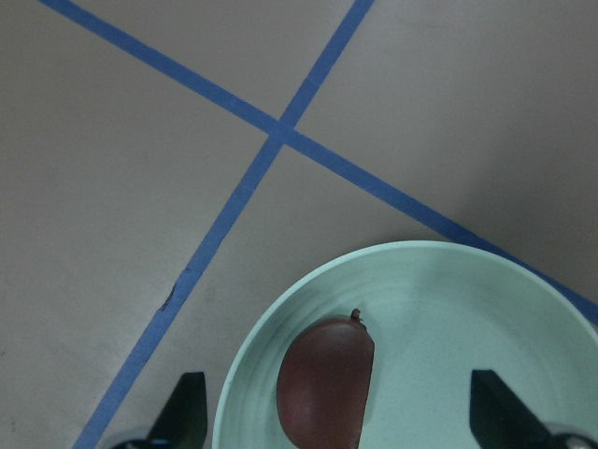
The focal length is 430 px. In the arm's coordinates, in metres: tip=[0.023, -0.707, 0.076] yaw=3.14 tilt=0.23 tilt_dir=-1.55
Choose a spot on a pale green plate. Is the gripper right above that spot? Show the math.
Pale green plate: pixel (449, 309)
Where the gripper would land: (330, 365)
Offset right in the image ≈ 0.066 m
Offset up in the image ≈ 0.021 m
Image right, in the arm's axes = (cos(yaw), sin(yaw)) = (cos(3.14), sin(3.14)) = (-1.000, 0.002)
Image up, in the arm's axes = (-sin(yaw), cos(yaw)) = (-0.002, -1.000)
Move = offset right × image right + offset up × image up = 0.066 × (-1.000, 0.002) + 0.021 × (-0.002, -1.000) = (-0.066, -0.021) m
New position = tip + move = (0.023, -0.707) + (-0.066, -0.021) = (-0.043, -0.728) m
Length of the move = √((-0.066)² + (-0.021)²) = 0.069 m
Lined up (within 0.02 m)? 0.069 ≥ 0.02, so no
